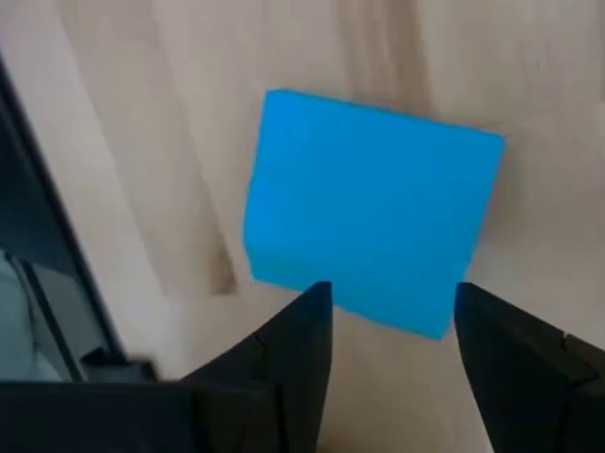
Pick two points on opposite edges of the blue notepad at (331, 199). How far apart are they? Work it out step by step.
Actual size ≈ 7.6 cm
Edges: (252, 177), (477, 240)
Size in the image = √((477 - 252)² + (240 - 177)²) = 234 px
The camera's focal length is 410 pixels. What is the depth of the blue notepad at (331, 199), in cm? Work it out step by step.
Distance from the camera = focal length × actual size / size in the image = 410 × 7.6 / 234 = 13.3 cm
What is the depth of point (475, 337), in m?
0.091
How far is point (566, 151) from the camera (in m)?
0.116
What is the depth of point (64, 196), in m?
0.202
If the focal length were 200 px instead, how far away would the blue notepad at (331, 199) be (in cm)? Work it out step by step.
Distance from the camera = focal length × actual size / size in the image = 200 × 7.6 / 234 = 6.5 cm
